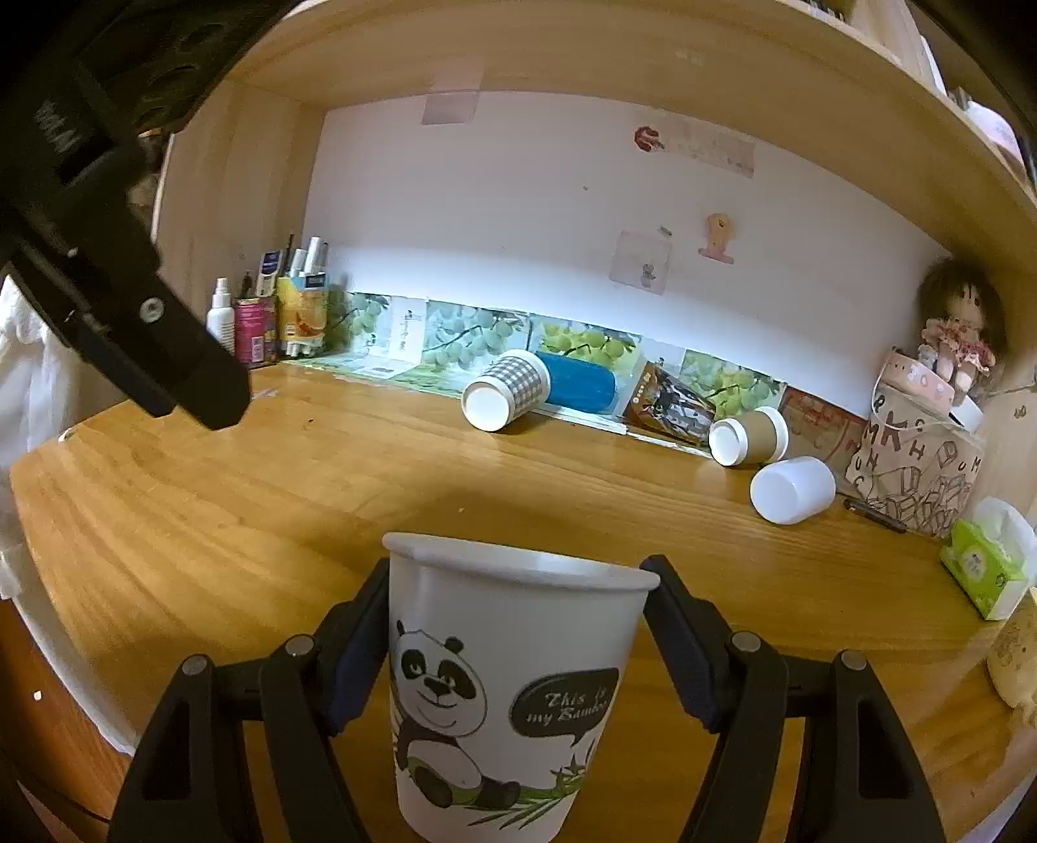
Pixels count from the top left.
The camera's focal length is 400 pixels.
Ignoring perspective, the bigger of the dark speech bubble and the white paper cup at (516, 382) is the white paper cup.
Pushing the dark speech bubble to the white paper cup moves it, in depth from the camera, farther
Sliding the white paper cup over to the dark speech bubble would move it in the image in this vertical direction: down.
